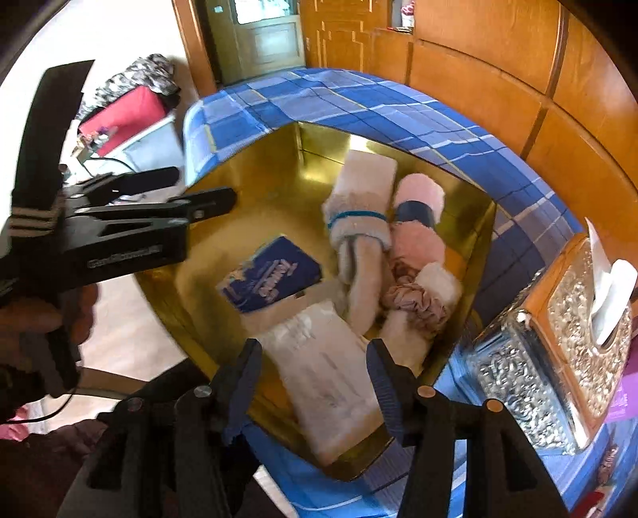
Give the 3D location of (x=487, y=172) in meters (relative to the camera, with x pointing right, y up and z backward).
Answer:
(0.271, 0.165, -0.285)

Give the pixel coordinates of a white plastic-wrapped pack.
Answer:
(327, 375)

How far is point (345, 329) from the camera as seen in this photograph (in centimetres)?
15.2

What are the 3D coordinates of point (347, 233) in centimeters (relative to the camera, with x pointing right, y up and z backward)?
(2.6, 3.4, -18.3)

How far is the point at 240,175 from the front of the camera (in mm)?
275

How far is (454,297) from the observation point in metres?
0.159

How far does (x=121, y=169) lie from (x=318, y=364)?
1590 millimetres

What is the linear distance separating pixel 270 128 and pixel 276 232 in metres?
0.243

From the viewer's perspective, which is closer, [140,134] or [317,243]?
[317,243]

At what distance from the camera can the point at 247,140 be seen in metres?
0.355

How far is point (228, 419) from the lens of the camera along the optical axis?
0.066 meters

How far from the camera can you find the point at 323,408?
0.128 meters

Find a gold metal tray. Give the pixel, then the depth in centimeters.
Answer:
[259, 206], 27.5 centimeters

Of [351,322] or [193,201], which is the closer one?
[193,201]

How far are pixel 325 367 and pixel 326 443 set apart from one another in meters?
0.047

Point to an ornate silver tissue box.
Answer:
[558,359]

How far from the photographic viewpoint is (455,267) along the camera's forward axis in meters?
0.215

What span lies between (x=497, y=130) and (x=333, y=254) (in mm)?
501

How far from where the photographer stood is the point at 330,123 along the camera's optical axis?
372 millimetres

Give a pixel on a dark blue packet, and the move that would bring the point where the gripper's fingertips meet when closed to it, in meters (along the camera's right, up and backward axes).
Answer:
[271, 279], offset (-0.034, 0.035, -0.059)

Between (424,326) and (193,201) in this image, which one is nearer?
(193,201)
